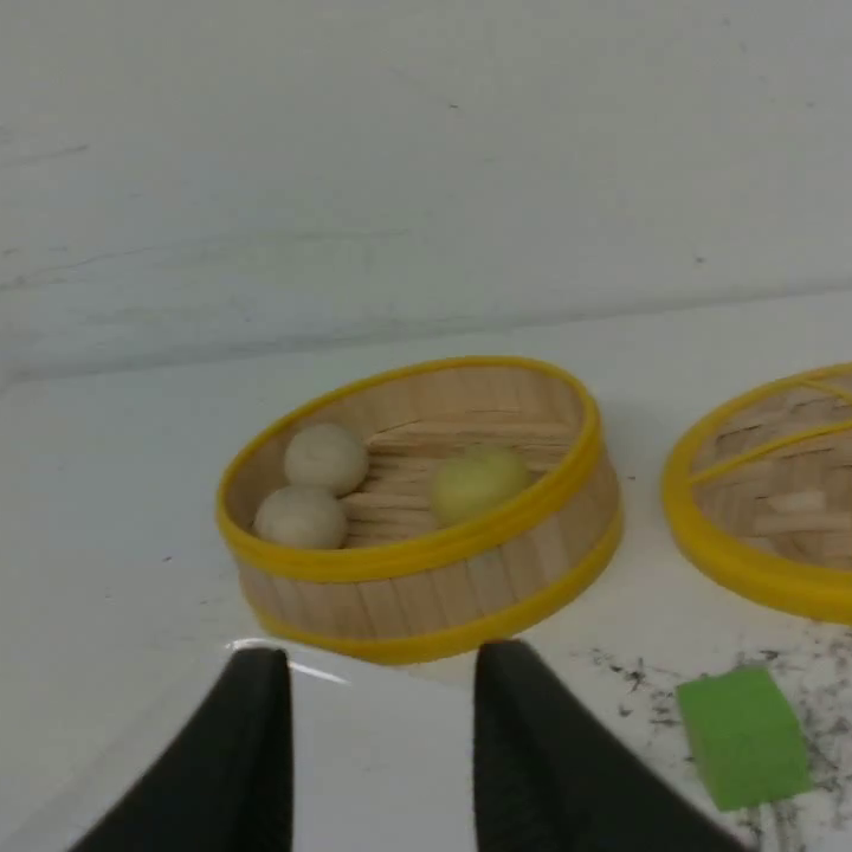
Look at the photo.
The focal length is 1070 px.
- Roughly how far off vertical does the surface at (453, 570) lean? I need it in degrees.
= 0
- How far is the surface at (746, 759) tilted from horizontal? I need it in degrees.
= 86
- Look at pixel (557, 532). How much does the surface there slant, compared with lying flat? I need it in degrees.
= 89
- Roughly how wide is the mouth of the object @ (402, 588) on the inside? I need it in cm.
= 20.9
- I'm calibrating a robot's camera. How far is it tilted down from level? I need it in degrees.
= 25
